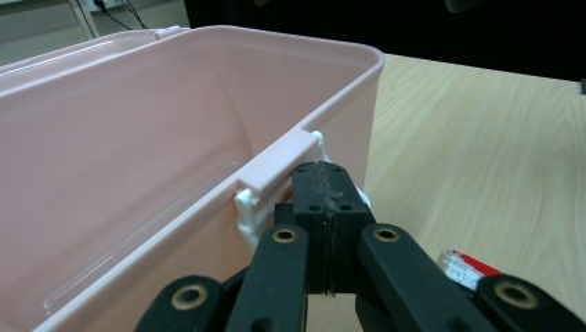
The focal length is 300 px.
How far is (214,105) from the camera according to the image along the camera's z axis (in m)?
0.267

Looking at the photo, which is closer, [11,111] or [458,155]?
[11,111]

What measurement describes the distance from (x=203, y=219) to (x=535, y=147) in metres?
0.351

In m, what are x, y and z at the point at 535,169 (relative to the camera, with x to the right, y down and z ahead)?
(0.224, 0.003, 0.275)

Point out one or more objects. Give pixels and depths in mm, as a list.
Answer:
- white latch (277,169): 83 mm

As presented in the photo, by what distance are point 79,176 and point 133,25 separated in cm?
156.7

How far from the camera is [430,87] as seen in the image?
16.39 inches

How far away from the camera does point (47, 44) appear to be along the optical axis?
125.2cm

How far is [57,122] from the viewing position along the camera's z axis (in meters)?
0.180

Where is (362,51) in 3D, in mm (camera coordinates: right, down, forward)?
(40, -66, 174)

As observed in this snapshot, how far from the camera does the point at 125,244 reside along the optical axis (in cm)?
23.5

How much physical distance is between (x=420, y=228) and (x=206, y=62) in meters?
0.216

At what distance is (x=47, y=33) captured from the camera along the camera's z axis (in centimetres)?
123.8

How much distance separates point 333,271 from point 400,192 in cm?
20.3

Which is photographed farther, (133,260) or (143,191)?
(143,191)

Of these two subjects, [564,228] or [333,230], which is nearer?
[333,230]

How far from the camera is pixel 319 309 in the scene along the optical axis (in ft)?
0.616

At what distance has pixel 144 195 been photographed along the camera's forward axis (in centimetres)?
24.7
